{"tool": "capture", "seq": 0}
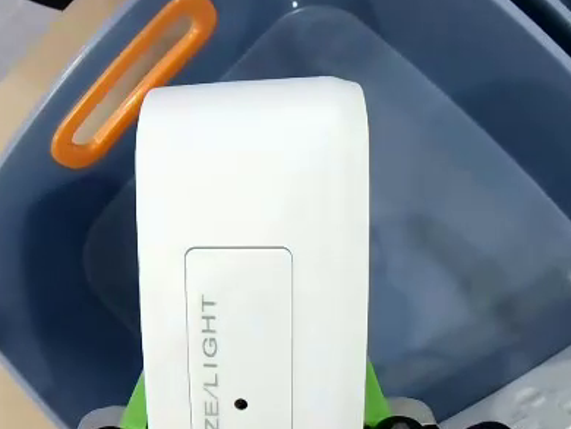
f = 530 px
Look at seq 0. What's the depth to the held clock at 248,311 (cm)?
Around 10.0 centimetres.
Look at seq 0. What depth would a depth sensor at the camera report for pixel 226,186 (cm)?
Around 9.9 centimetres.
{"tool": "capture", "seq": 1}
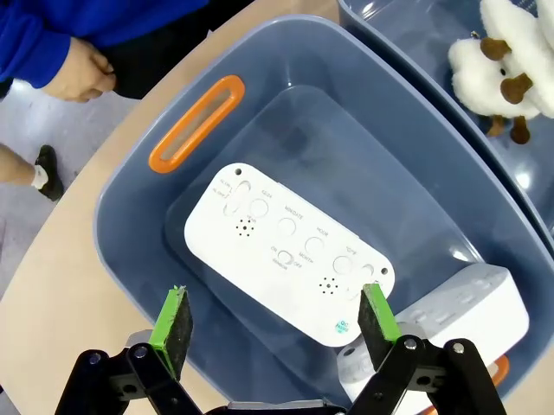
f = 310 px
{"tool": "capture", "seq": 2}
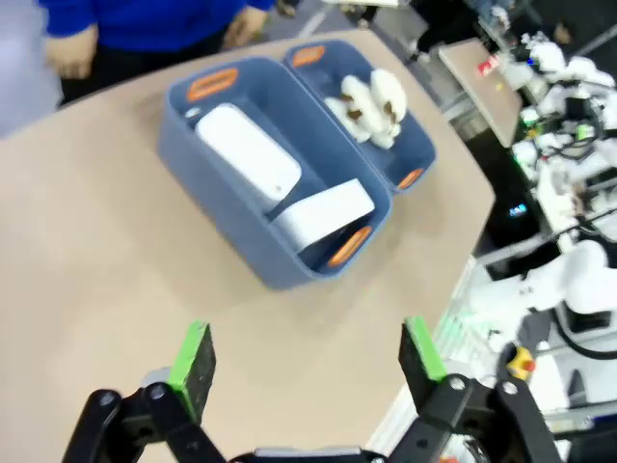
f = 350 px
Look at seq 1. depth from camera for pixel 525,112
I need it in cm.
Around 19.4 centimetres.
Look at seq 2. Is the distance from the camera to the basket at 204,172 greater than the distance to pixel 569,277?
No.
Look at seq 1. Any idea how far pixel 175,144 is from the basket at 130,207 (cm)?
Around 5.3 centimetres.
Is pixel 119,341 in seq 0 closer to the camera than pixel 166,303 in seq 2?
Yes.
